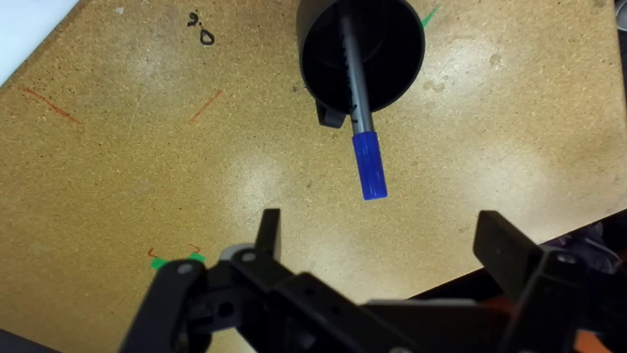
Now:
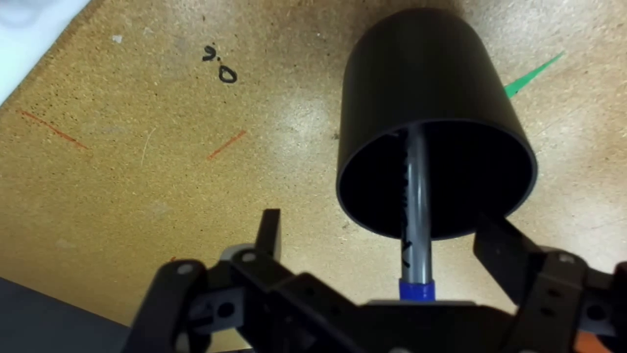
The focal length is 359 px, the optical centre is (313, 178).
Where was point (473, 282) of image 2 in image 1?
[422, 237]
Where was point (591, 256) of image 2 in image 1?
[507, 190]
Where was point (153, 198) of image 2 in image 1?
[136, 174]
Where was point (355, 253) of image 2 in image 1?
[320, 215]
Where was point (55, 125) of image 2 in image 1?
[53, 100]
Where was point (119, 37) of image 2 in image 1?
[121, 9]
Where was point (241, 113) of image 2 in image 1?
[217, 74]
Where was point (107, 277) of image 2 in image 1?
[77, 290]
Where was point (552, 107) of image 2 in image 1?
[444, 48]
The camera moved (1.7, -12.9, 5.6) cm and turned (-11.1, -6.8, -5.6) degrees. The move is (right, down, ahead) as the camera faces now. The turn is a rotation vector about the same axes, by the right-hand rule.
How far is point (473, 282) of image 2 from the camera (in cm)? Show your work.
Match in image 1: (422, 237)
Lens distortion: small
With the camera's turn undone = (422, 237) rotated by (11.1, 6.8, 5.6) degrees = (465, 181)
Disparity in y = 181 - 282 = -101 px
Pixels from centre = 181 - 178 = 3 px
Depth = (focal length * move down - pixels from centre * move ahead) / disparity = (359 * (-12.9) - 3 * 5.6) / (-101) = (-4631.1 - 16.8) / (-101) = -4647.9 / (-101) = 46.0 cm
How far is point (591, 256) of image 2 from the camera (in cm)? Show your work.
Match in image 1: (507, 190)
Lens distortion: small
With the camera's turn undone = (507, 190) rotated by (11.1, 6.8, 5.6) degrees = (569, 141)
Disparity in y = 141 - 256 = -115 px
Pixels from centre = 141 - 178 = -37 px
Depth = (focal length * move down - pixels from centre * move ahead) / disparity = (359 * (-12.9) - (-37) * 5.6) / (-115) = (-4631.1 - (-207.2)) / (-115) = -4423.9 / (-115) = 38.5 cm
